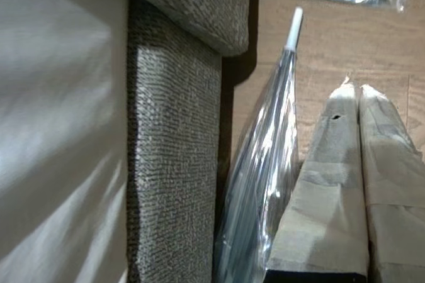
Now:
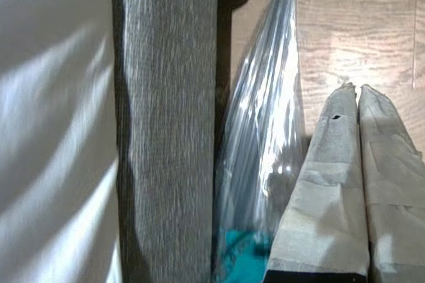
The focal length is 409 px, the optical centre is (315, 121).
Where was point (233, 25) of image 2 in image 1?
[235, 100]
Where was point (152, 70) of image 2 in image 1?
[160, 176]
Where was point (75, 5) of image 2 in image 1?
[96, 142]
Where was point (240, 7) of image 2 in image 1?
[241, 82]
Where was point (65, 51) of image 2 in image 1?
[86, 186]
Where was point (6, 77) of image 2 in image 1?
[37, 229]
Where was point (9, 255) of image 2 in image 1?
out of view
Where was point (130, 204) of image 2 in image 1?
out of view
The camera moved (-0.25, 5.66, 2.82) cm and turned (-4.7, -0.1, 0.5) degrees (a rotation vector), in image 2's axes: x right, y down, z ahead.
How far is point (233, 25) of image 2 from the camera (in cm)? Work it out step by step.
In image 1: (235, 100)
Lens distortion: small
With the camera's turn undone = (235, 100) rotated by (4.7, 0.1, -0.5) degrees = (235, 67)
Shift in y = 67 - 25 = 42 px
Pixels from centre = 67 - 121 = -54 px
Depth = (focal length × move down - pixels from centre × move ahead) / shift = (409 × 5.66 - (-54) × 2.82) / 42 = (2314.94 - (-152.28)) / 42 = 2467.22 / 42 = 58.7 cm
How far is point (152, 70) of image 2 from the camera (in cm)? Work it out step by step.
In image 1: (160, 176)
Lens distortion: small
With the camera's turn undone = (160, 176) rotated by (4.7, 0.1, -0.5) degrees = (162, 143)
Shift in y = 143 - 70 = 73 px
Pixels from centre = 143 - 121 = 22 px
Depth = (focal length × move down - pixels from centre × move ahead) / shift = (409 × 5.66 - 22 × 2.82) / 73 = (2314.94 - 62.04) / 73 = 2252.9 / 73 = 30.9 cm
